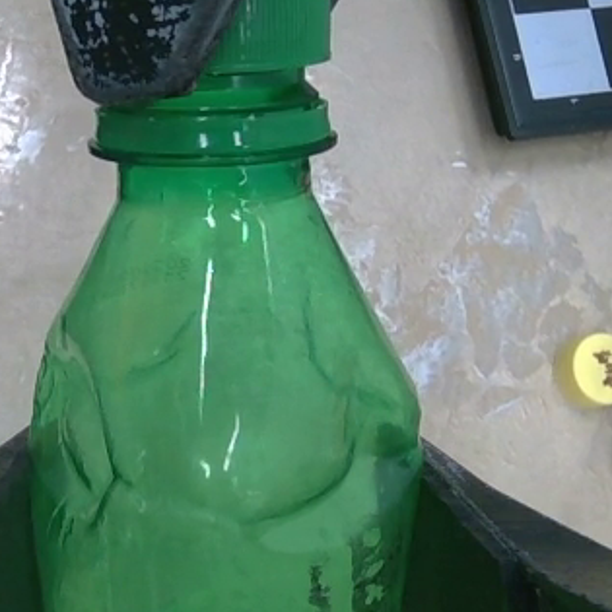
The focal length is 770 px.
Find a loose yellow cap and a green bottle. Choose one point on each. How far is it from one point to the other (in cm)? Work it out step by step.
Loose yellow cap: at (597, 370), depth ≈ 30.2 cm
Green bottle: at (226, 515), depth ≈ 9.4 cm
Gap in the image plane ≈ 14.6 cm
Depth gap = 30.2 - 9.4 = 20.8 cm
Straight-line distance = √(gap in the image plane² + depth gap²) = √(14.6² + 20.8²) = 25.4 cm
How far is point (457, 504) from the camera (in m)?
0.101
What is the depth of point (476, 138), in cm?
31.7
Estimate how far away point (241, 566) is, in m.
0.096
